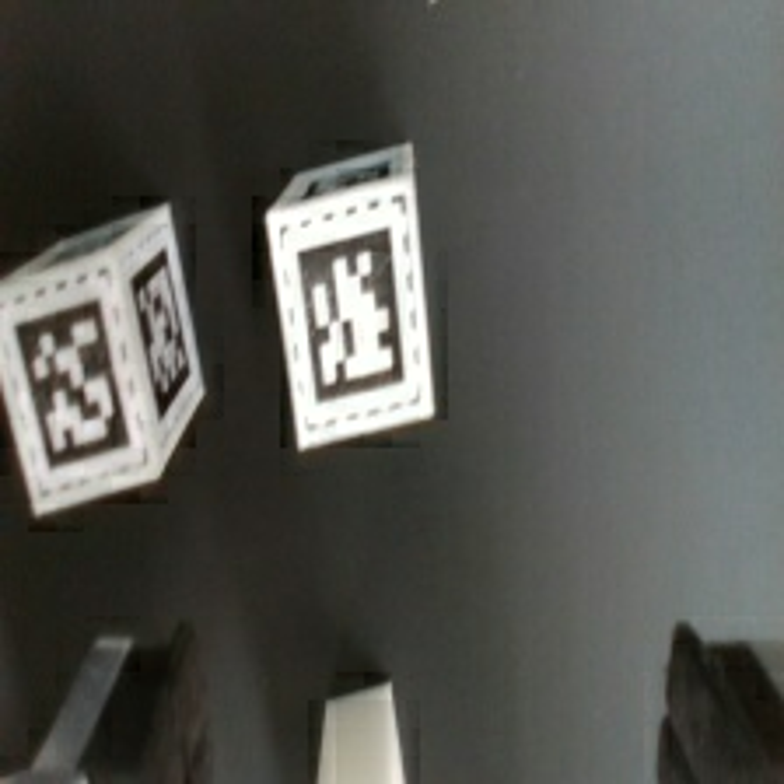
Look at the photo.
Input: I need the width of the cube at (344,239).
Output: 3.1 cm
